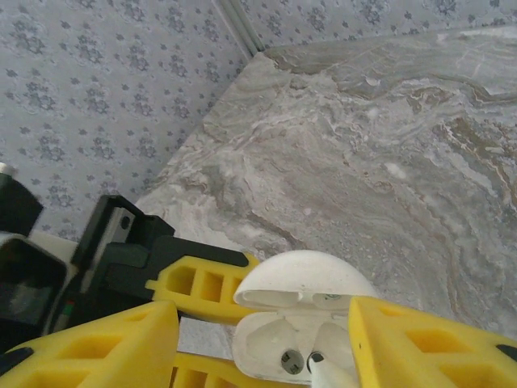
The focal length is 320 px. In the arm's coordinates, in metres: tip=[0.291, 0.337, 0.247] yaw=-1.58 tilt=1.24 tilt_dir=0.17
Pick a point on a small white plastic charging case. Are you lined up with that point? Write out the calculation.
Small white plastic charging case: pixel (275, 340)
Going straight down, the gripper lands at: (285, 330)
Offset right in the image ≈ -0.005 m
Offset up in the image ≈ -0.002 m
Image right, in the arm's axes = (cos(yaw), sin(yaw)) = (cos(-1.58), sin(-1.58)) = (-0.009, -1.000)
Image up, in the arm's axes = (-sin(yaw), cos(yaw)) = (1.000, -0.009)
Move = offset right * image right + offset up * image up = -0.005 * (-0.009, -1.000) + (-0.002) * (1.000, -0.009) = (-0.002, 0.005) m
Goal = tip + move = (0.291, 0.337) + (-0.002, 0.005) = (0.289, 0.342) m
Distance to move = sqrt((-0.002)^2 + 0.005^2) = 0.005 m
Lined up (within 0.02 m)? 0.005 < 0.02, so yes
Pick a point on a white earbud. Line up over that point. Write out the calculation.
White earbud: pixel (326, 372)
Going straight down, the gripper lands at: (285, 330)
Offset right in the image ≈ 0.011 m
Offset up in the image ≈ -0.014 m
Image right, in the arm's axes = (cos(yaw), sin(yaw)) = (cos(-1.58), sin(-1.58)) = (-0.009, -1.000)
Image up, in the arm's axes = (-sin(yaw), cos(yaw)) = (1.000, -0.009)
Move = offset right * image right + offset up * image up = 0.011 * (-0.009, -1.000) + (-0.014) * (1.000, -0.009) = (-0.014, -0.011) m
Goal = tip + move = (0.291, 0.337) + (-0.014, -0.011) = (0.277, 0.326) m
Distance to move = sqrt((-0.014)^2 + (-0.011)^2) = 0.018 m
Lined up before the move (within 0.02 m)? 0.018 < 0.02, so yes
